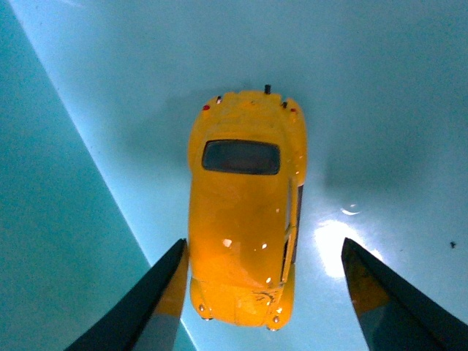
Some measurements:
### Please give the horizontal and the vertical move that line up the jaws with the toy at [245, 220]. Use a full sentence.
The alignment correction needed for the toy at [245, 220] in the gripper frame is 0.005 m to the left and 0.013 m up.

